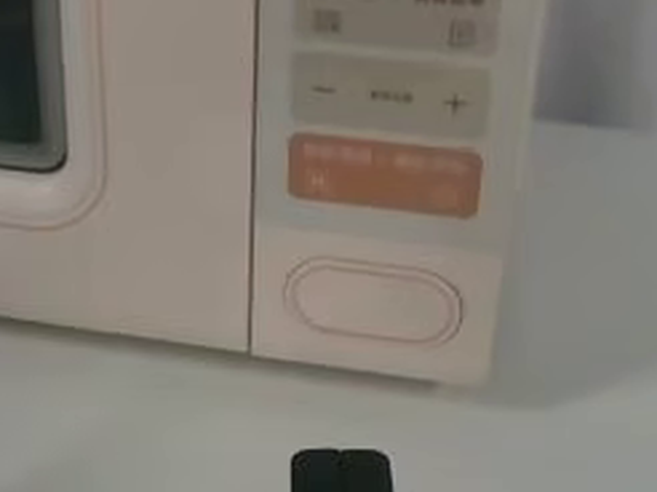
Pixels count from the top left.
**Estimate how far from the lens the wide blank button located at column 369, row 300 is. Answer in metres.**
0.343m

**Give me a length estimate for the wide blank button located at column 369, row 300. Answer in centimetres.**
5.7cm

